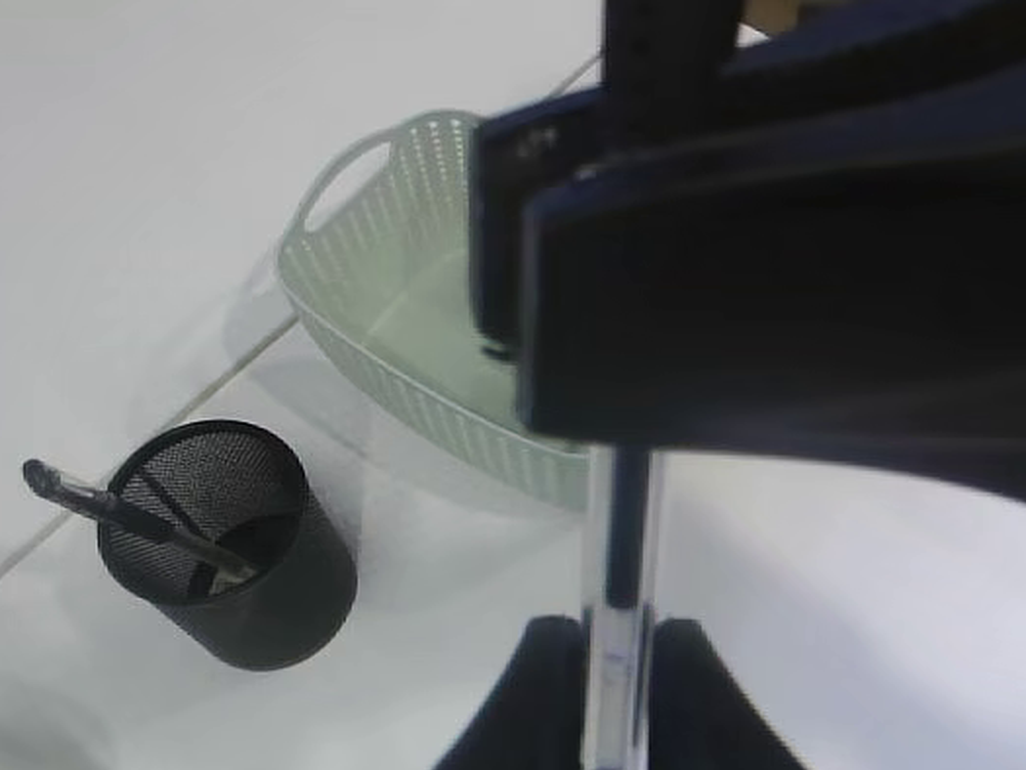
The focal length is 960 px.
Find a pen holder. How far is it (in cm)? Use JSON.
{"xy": [225, 479], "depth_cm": 45.1}
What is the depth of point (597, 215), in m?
0.076
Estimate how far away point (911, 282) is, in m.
0.076
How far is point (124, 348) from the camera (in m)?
0.553
